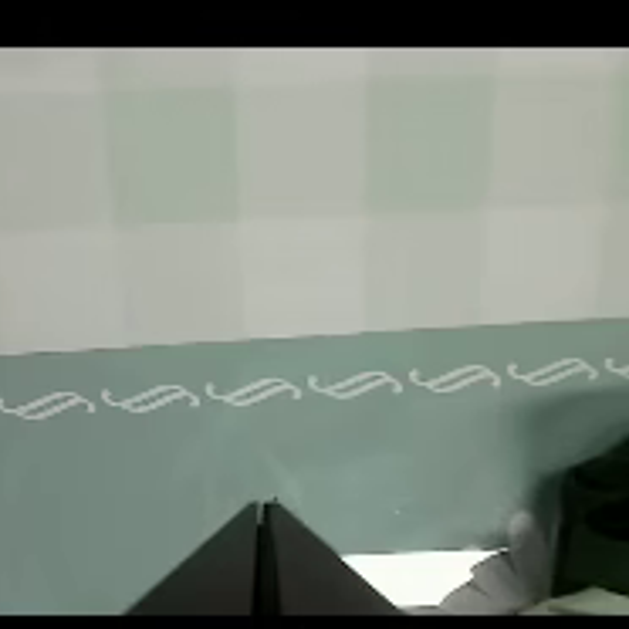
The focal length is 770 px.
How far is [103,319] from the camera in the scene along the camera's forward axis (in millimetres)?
269

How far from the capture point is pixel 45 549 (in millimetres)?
289

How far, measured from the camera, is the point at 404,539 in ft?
1.034

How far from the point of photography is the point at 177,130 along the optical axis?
25.5 centimetres

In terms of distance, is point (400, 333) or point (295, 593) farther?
point (400, 333)

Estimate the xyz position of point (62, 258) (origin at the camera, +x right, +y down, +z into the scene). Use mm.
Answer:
(-86, -19, 261)

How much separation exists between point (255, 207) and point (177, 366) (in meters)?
0.064

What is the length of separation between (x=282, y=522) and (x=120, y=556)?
0.480 feet

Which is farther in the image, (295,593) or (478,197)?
(478,197)

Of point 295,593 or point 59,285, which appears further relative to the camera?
point 59,285

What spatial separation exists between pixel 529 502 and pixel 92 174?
0.699 ft

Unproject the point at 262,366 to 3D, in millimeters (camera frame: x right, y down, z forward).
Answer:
(-19, 19, 285)

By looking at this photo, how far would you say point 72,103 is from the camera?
247 mm

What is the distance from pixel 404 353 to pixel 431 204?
0.055 meters

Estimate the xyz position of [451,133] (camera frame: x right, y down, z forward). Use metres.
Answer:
(0.046, -0.061, 0.272)

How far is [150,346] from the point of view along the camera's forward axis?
275 mm

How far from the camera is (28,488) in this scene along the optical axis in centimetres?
28.1

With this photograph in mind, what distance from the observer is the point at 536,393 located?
30.9 centimetres

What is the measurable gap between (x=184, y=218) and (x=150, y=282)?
1.00 inches

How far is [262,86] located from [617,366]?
173 millimetres

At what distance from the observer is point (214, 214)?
0.872 ft
